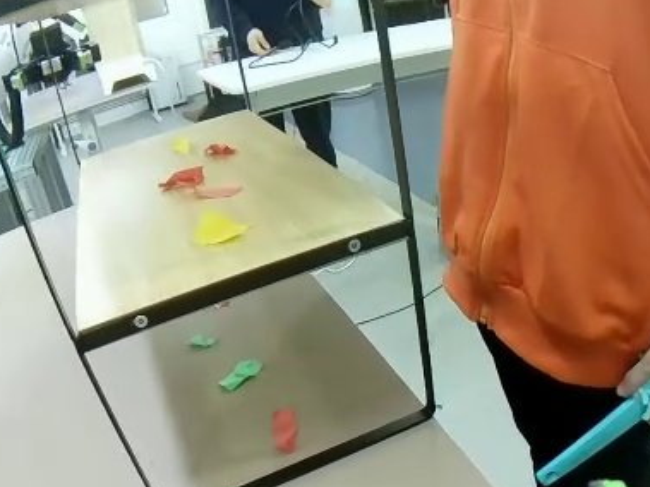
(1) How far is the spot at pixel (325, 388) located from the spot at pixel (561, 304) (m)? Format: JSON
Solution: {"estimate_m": 0.250}
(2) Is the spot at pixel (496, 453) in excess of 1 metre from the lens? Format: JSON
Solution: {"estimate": true}
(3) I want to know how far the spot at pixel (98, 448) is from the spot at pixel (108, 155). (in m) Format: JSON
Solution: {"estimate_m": 0.326}
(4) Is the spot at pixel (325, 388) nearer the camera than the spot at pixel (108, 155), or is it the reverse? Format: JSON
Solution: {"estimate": "spot at pixel (325, 388)"}
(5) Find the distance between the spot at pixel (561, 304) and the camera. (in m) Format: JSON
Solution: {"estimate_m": 0.565}
